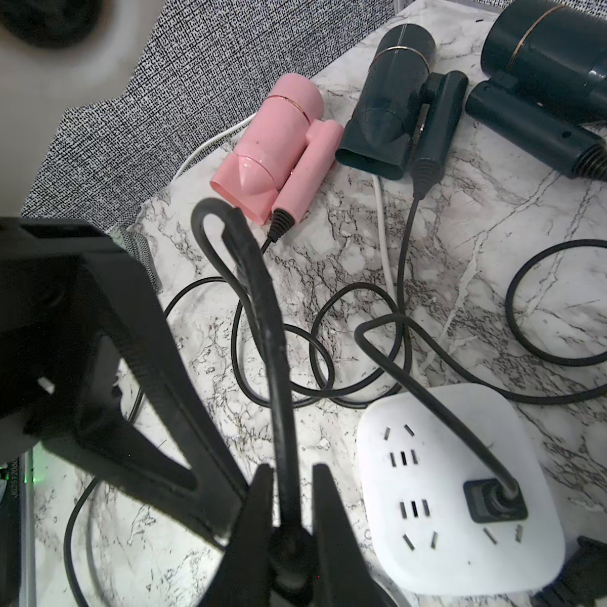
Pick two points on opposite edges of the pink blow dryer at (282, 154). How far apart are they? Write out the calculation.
Real span: about 9.8 cm
Edge pixels: (246, 130), (322, 181)
Span in the image = sqrt((322 - 246)^2 + (181 - 130)^2) = 92 px
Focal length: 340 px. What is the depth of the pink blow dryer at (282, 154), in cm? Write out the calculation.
Depth = focal length * real span / span in the image = 340 * 9.8 / 92 = 36.2 cm
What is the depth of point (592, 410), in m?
0.21
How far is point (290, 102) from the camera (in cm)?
37.8
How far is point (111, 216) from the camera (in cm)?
55.9
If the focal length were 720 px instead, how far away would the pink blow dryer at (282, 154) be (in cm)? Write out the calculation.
Depth = focal length * real span / span in the image = 720 * 9.8 / 92 = 76.7 cm
